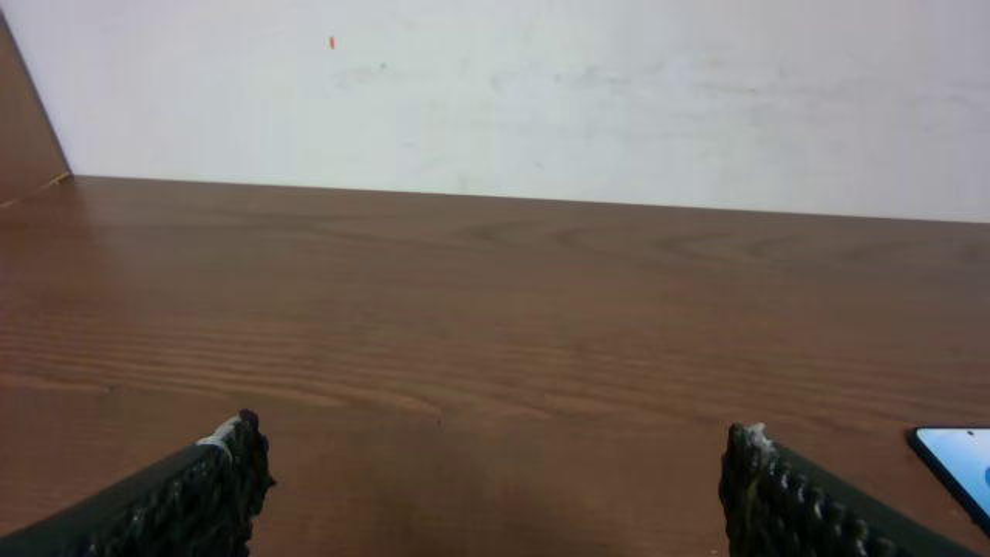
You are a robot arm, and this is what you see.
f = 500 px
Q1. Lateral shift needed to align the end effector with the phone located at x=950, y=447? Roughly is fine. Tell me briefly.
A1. Roughly 27 centimeters right.

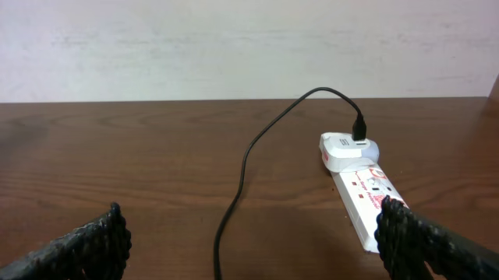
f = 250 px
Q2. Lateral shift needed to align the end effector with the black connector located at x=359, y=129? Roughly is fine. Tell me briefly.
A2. Roughly 15 centimeters right.

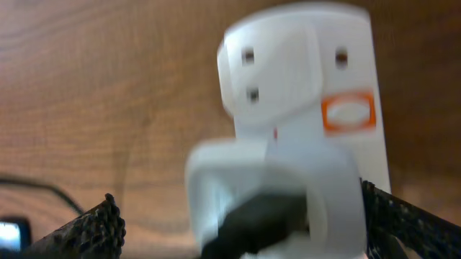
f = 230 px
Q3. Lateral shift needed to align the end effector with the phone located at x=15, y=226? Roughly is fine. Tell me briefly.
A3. Roughly 24 centimeters left.

